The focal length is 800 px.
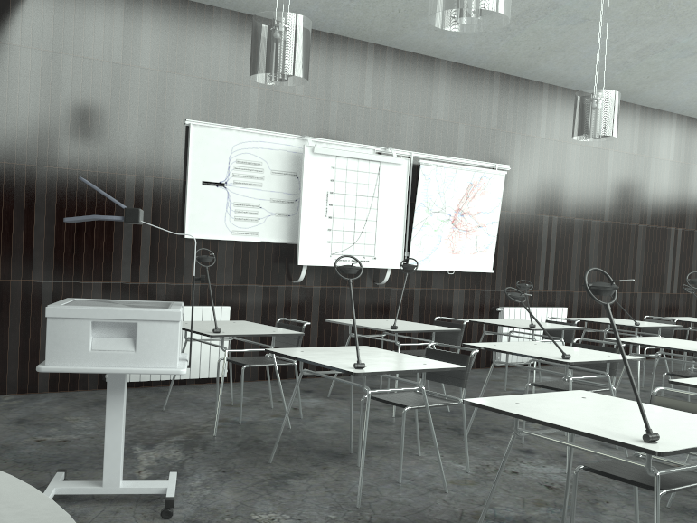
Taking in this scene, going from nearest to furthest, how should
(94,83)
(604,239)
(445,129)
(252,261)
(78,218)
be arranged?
(78,218) → (94,83) → (252,261) → (445,129) → (604,239)

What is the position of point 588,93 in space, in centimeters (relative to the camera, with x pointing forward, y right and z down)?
(649, 193, -135)

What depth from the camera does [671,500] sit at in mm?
4021

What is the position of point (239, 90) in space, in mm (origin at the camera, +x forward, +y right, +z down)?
(7084, -960, -1502)

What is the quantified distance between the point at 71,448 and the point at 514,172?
5960 mm

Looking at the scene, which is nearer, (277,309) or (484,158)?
(277,309)

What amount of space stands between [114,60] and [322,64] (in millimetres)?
1979

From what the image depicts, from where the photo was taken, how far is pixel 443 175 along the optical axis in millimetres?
8203

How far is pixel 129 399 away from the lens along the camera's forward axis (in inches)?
242

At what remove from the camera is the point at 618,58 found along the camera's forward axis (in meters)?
8.84

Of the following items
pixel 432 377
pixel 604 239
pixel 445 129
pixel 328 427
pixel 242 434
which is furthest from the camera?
pixel 604 239

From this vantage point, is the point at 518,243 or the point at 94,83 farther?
the point at 518,243

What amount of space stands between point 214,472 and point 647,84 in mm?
7572

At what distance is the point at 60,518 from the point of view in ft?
4.32

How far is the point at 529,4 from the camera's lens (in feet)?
24.7

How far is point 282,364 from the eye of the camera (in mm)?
5638

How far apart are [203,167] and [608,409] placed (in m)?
4.61

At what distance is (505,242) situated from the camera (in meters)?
8.95

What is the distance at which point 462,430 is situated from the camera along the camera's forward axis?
5621 millimetres

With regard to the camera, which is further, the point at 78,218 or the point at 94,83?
the point at 94,83

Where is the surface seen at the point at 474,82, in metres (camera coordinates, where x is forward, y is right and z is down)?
(8.63, 1.34, -1.90)

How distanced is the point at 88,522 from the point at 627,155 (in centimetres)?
848

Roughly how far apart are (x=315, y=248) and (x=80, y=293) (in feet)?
6.83
